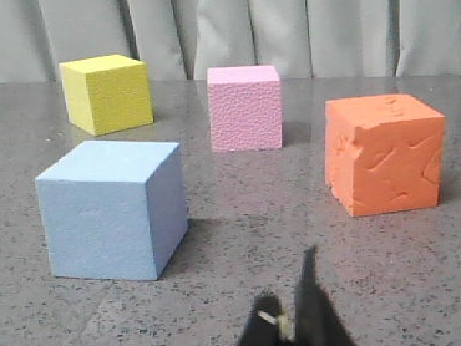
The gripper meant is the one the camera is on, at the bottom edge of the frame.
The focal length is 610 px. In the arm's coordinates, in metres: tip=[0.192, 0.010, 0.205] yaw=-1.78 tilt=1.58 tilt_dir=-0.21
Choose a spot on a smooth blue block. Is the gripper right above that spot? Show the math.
Smooth blue block: at (114, 207)
Where the gripper would land: below the picture
Error right in the picture ≈ -0.095 m
Error up in the picture ≈ 0.192 m
Picture right, in the arm's axes = (cos(yaw), sin(yaw)) = (cos(-1.78), sin(-1.78)) = (-0.208, -0.978)
Picture up, in the arm's axes = (-sin(yaw), cos(yaw)) = (0.978, -0.208)
Move = error right * picture right + error up * picture up = -0.095 * (-0.208, -0.978) + 0.192 * (0.978, -0.208) = (0.208, 0.053) m
Target = tip + move = (0.192, 0.010) + (0.208, 0.053) = (0.400, 0.063) m
Length of the move = sqrt(0.208^2 + 0.053^2) = 0.215 m
Lined up (within 0.02 m)? 0.215 >= 0.02, so no
